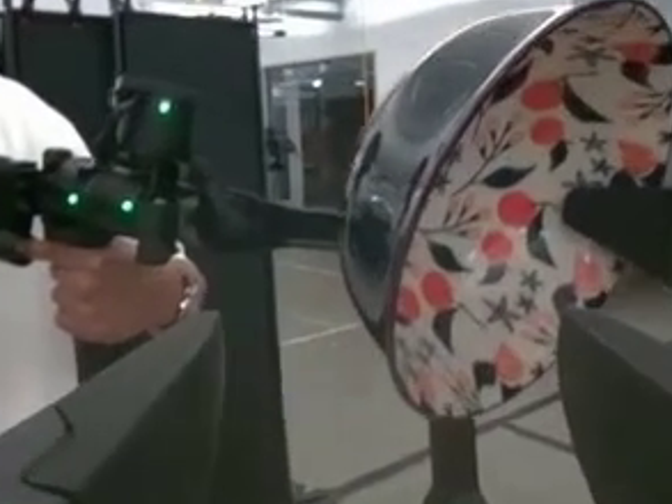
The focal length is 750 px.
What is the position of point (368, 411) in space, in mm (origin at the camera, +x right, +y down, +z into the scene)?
(162, 805, 3831)

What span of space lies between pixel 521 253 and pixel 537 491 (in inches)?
116.74

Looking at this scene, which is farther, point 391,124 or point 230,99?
point 230,99

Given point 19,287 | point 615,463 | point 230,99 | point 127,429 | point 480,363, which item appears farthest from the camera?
point 230,99

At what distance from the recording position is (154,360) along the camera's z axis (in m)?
0.09

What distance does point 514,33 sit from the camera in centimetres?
18.7

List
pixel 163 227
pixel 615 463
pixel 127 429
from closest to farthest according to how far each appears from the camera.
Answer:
pixel 127 429, pixel 615 463, pixel 163 227

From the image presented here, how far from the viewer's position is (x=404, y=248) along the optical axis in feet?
0.60

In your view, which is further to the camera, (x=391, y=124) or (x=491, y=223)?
(x=491, y=223)

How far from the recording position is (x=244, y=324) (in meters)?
2.52

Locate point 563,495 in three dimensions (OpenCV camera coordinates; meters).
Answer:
(0.874, 0.937, 2.916)

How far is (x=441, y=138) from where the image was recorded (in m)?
0.17

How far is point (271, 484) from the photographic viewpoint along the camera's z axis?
2708 mm

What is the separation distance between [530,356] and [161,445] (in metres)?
0.19

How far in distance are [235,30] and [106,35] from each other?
41.4 centimetres

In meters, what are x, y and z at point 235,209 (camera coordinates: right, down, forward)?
(-0.093, -0.040, 0.684)

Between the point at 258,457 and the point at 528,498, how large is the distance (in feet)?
3.55

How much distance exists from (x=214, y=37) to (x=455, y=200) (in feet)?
7.48

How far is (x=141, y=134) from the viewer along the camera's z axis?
0.63 meters

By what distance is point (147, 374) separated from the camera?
0.08m

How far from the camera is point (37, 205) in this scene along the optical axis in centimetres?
64.4

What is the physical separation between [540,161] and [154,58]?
2206 millimetres

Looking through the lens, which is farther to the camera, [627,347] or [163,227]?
[163,227]
